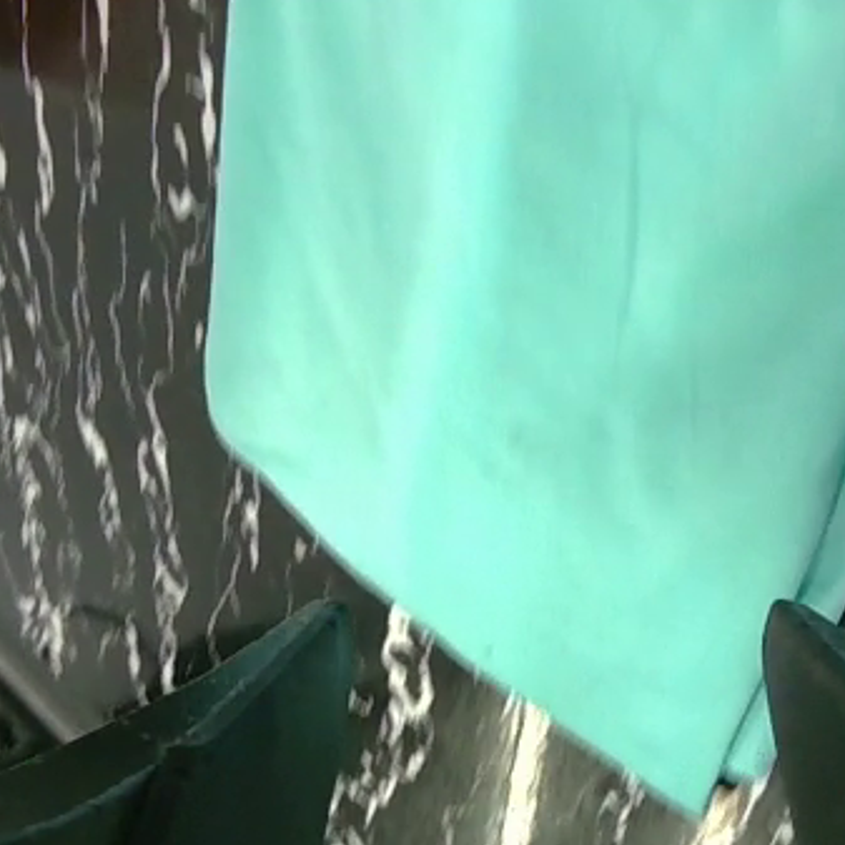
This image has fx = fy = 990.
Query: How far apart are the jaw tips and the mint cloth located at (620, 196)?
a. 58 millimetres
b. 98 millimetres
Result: b
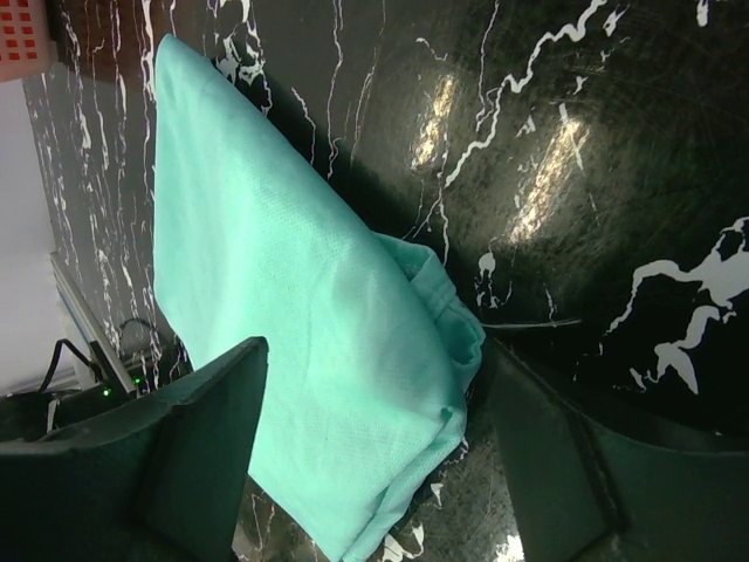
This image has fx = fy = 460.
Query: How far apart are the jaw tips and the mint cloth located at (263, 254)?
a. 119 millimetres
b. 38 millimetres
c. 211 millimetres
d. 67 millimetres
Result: d
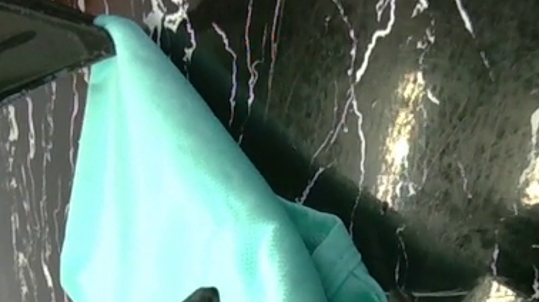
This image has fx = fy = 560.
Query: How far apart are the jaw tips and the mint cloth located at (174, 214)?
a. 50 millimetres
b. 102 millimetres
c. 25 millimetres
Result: b
